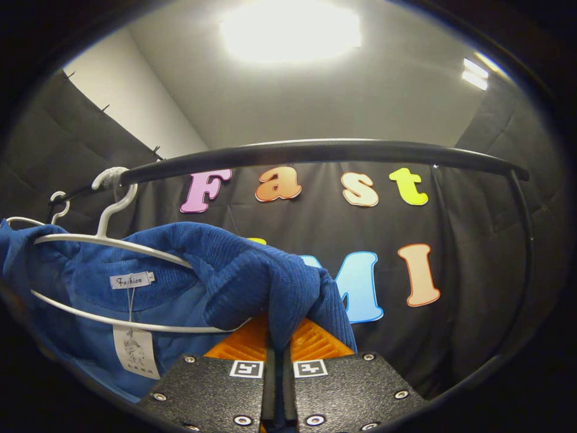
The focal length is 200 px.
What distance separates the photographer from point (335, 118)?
183.3 cm

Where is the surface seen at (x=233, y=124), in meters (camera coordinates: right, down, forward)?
(-0.641, -1.260, 2.000)

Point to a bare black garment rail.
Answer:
(313, 153)

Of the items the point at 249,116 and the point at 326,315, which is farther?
the point at 249,116

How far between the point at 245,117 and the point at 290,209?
171.7 cm

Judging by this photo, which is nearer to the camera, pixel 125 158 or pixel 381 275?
pixel 381 275

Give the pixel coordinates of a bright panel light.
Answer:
[290, 30]

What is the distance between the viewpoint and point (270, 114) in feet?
6.100

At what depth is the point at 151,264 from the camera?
0.154 meters

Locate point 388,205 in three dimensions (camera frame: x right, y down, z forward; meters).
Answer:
(0.469, -0.058, 0.817)

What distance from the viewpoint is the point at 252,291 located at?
104mm

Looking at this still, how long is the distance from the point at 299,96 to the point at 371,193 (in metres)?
1.479

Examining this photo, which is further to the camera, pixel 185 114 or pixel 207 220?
pixel 185 114

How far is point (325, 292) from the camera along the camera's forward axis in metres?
0.124

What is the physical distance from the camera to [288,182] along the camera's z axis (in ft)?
3.089

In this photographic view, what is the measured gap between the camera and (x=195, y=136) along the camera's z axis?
6.695ft

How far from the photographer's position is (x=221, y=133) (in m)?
2.140

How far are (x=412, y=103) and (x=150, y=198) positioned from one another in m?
2.507

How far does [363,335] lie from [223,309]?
65.7 cm
